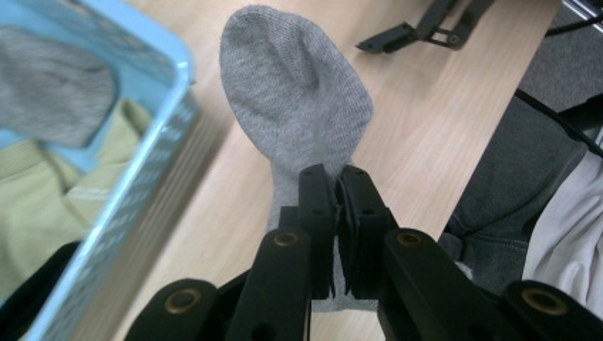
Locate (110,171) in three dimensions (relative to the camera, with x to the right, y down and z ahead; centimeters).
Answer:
(-11.8, 0.0, 18.9)

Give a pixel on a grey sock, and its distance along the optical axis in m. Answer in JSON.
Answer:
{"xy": [296, 100], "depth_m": 0.135}

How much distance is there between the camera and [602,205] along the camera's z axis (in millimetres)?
343

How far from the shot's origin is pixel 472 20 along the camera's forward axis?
0.201m

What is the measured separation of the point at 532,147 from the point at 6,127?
1.616 ft

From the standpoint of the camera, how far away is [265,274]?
0.060 meters

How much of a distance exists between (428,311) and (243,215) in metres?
0.196

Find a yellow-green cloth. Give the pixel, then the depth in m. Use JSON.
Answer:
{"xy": [43, 206], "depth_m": 0.202}

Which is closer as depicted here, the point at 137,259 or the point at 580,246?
the point at 137,259

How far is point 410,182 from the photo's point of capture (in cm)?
26.1

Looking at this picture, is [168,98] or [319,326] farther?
[319,326]

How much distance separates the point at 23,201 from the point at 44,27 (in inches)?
4.65

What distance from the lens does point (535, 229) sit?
13.77 inches

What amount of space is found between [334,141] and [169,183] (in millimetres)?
160

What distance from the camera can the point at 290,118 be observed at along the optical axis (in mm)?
141

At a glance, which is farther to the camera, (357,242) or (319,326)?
(319,326)

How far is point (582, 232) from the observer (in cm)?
33.5

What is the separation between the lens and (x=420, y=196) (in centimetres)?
26.3

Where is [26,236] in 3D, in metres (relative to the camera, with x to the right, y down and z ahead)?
(-0.180, 0.043, 0.200)
